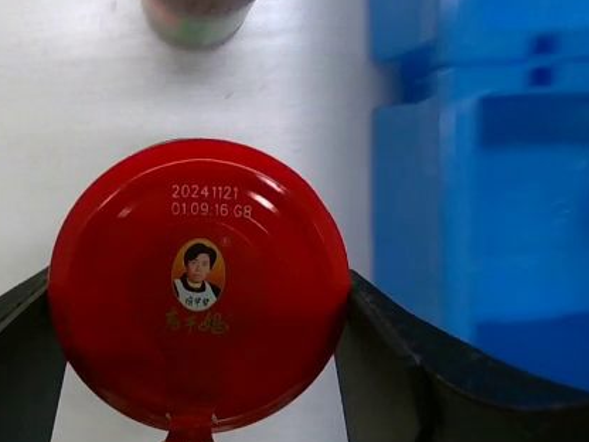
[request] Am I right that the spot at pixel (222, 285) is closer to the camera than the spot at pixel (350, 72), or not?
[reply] yes
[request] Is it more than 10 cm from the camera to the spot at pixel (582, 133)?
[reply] yes
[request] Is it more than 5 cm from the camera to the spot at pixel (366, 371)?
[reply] yes
